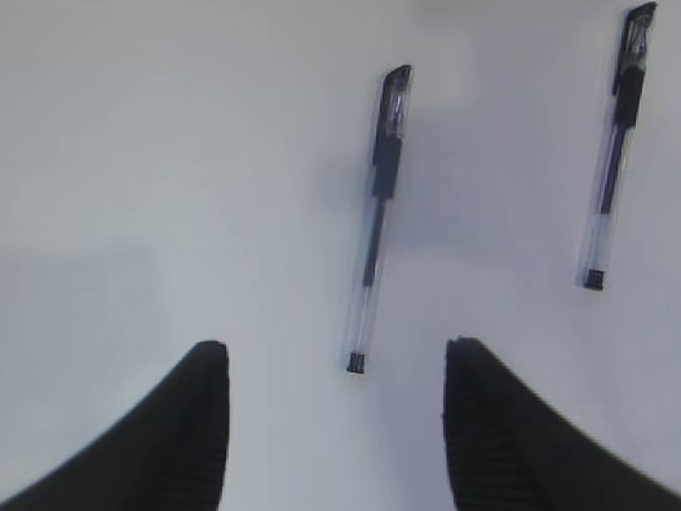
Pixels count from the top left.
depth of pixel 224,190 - 30.5 cm
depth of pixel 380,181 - 30.6 cm
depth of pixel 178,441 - 8.8 cm
